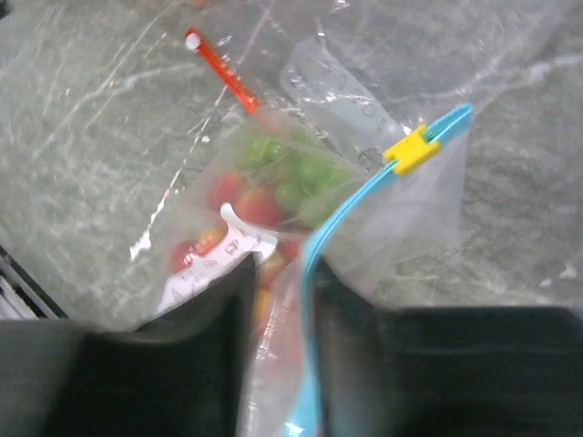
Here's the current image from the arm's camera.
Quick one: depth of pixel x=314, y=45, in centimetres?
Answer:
31.9 centimeters
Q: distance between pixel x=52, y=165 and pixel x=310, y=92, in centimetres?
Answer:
32.4 centimeters
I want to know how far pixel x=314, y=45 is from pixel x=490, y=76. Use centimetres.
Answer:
14.8 centimeters
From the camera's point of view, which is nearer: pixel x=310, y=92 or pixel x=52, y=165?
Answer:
Pixel x=310, y=92
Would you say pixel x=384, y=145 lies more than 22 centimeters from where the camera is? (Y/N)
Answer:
Y
